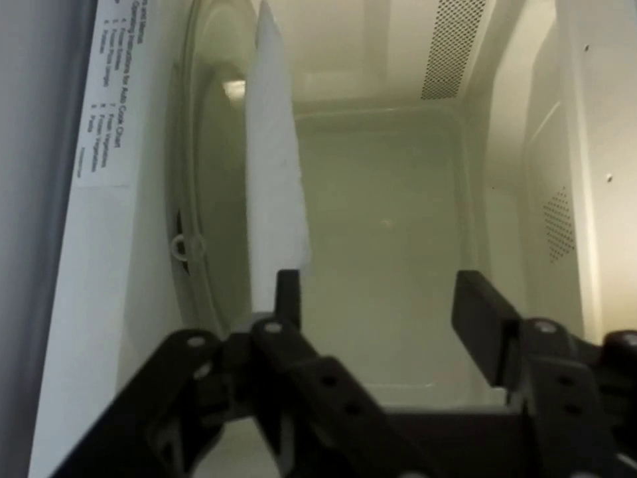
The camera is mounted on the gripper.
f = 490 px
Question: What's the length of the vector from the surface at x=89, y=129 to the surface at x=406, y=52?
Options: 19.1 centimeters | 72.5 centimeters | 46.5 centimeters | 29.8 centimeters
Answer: 29.8 centimeters

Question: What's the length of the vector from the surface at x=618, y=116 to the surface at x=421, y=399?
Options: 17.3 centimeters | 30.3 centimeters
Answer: 30.3 centimeters

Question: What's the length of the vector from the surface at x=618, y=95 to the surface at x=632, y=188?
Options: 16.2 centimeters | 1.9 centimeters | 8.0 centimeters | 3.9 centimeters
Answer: 3.9 centimeters

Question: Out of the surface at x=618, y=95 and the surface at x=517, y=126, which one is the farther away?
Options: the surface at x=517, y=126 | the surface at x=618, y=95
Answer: the surface at x=517, y=126

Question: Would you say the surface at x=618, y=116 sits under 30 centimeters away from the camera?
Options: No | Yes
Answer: Yes

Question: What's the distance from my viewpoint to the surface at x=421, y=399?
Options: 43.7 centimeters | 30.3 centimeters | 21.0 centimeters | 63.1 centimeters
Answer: 43.7 centimeters

